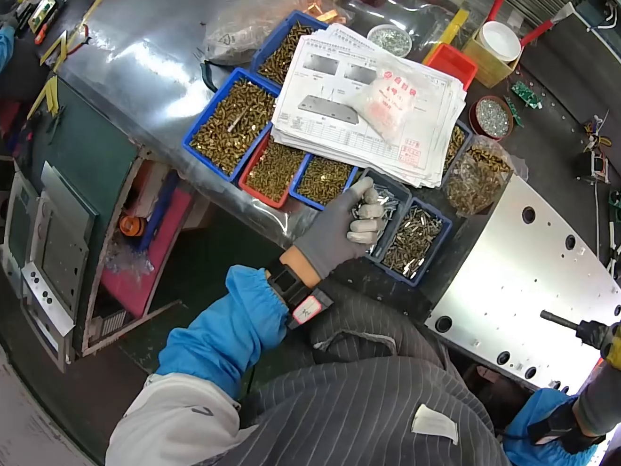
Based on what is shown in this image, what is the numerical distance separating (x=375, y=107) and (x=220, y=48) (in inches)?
13.85

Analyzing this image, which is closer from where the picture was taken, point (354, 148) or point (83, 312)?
point (354, 148)

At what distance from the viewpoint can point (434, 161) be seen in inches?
18.76

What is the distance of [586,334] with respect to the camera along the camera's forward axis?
0.158m

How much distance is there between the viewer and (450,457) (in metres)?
0.166

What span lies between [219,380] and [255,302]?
0.107m

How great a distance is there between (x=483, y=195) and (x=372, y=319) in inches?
13.95

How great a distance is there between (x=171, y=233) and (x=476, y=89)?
1077 millimetres

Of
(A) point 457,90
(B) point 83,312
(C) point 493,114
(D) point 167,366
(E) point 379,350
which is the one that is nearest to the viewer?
(D) point 167,366

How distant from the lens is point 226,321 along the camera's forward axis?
338 millimetres

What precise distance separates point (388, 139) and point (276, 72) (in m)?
0.269

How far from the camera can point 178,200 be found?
987mm

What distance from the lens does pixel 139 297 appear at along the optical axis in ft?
3.307

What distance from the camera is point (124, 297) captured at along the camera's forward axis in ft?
3.419

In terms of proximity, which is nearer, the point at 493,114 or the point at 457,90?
the point at 457,90

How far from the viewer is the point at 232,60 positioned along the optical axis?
542mm

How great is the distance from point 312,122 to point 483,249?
1.160 ft

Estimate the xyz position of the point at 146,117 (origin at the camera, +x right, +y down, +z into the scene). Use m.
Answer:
(-0.415, -0.282, 0.595)

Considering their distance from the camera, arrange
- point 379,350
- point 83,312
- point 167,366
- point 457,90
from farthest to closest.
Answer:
point 83,312
point 457,90
point 379,350
point 167,366

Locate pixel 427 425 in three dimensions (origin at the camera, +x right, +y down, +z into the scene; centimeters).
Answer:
(9.7, 16.9, 19.4)

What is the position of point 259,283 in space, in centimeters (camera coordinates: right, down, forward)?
(-6.6, 6.5, 36.7)

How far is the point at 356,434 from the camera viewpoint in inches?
6.80
